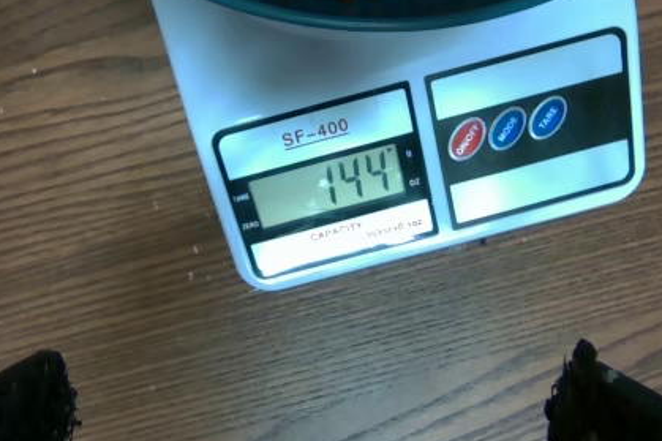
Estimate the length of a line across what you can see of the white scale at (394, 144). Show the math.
Physical size ≈ 15.5 cm
Opposite edges: (193, 133), (642, 123)
Size in the image = √((642 − 193)² + (133 − 123)²) = 449 px
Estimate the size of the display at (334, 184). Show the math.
Physical size ≈ 5.2 cm
Opposite edges: (256, 205), (399, 167)
Size in the image = √((399 − 256)² + (205 − 167)²) = 148 px
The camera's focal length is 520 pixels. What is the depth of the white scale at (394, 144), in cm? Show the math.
Depth = focal length × physical size / size in the image = 520 × 15.5 / 449 = 18.0 cm
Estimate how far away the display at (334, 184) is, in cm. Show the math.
Depth = focal length × physical size / size in the image = 520 × 5.2 / 148 = 18.3 cm
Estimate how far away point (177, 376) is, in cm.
21.0
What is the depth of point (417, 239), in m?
0.188
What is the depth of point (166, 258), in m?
0.200
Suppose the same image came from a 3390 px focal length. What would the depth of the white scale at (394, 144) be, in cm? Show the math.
Depth = focal length × physical size / size in the image = 3390 × 15.5 / 449 = 117.0 cm
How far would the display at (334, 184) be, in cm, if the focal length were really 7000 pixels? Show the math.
Depth = focal length × physical size / size in the image = 7000 × 5.2 / 148 = 245.9 cm
